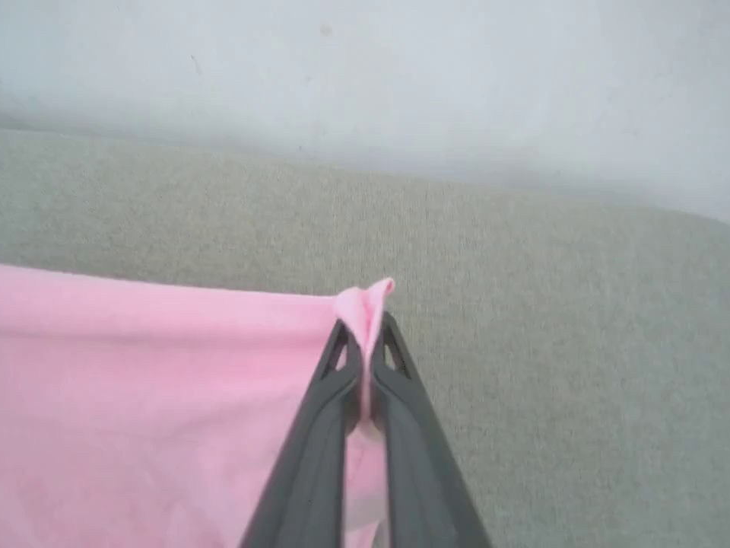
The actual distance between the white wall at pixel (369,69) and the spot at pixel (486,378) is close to 0.28 metres.
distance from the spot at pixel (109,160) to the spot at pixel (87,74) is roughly 0.14 metres
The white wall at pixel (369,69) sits 0.34 metres from the camera.
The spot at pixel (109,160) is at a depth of 0.30 metres.
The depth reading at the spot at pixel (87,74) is 0.36 metres.
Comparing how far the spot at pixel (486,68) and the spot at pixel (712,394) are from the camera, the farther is the spot at pixel (486,68).
